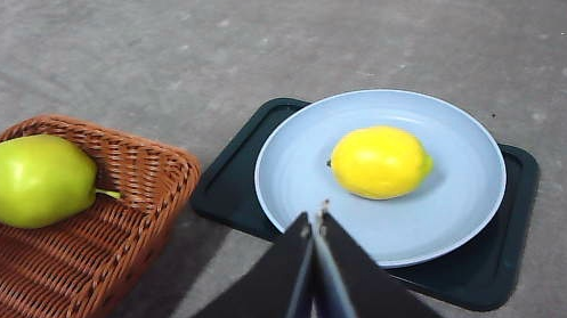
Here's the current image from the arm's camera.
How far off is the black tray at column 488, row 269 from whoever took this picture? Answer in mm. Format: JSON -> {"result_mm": 365}
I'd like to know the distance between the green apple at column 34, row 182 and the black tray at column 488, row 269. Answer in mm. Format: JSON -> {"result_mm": 336}
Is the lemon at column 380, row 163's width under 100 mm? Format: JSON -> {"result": true}
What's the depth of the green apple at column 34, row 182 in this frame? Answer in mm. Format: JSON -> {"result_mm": 384}
